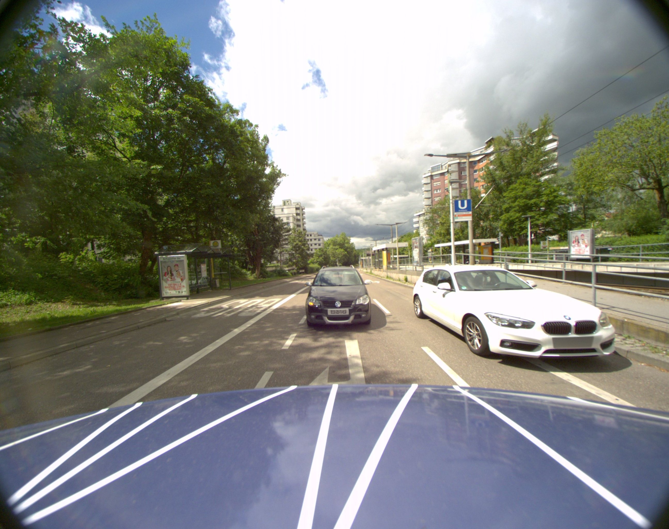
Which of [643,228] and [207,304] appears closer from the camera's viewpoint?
[207,304]

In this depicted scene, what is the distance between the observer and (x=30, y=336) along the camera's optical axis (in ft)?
19.6

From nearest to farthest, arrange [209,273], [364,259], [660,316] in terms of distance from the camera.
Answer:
[660,316], [209,273], [364,259]

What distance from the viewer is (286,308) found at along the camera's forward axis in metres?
9.54

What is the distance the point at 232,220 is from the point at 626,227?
4707 centimetres

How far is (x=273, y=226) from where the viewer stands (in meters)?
32.1

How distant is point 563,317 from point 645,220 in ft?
144

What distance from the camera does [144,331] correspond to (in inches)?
262

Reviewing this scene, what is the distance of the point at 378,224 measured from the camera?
48.0m

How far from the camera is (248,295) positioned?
553 inches

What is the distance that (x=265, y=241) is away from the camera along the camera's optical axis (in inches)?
1202

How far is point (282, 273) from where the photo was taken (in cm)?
4163

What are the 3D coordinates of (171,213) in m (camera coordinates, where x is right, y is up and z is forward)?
(-10.49, 3.44, 14.99)

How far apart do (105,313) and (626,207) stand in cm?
5130

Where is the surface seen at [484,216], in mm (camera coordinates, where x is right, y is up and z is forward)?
(28999, 9769, 45801)

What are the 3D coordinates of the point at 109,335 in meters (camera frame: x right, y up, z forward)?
(-5.72, -1.73, 5.92)

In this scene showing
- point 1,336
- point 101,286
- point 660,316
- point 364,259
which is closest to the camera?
point 660,316

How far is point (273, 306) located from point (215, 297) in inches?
188

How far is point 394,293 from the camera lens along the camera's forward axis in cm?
1293

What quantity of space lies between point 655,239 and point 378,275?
23273 mm

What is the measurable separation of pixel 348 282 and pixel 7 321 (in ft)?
39.4

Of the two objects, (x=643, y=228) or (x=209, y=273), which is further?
(x=643, y=228)
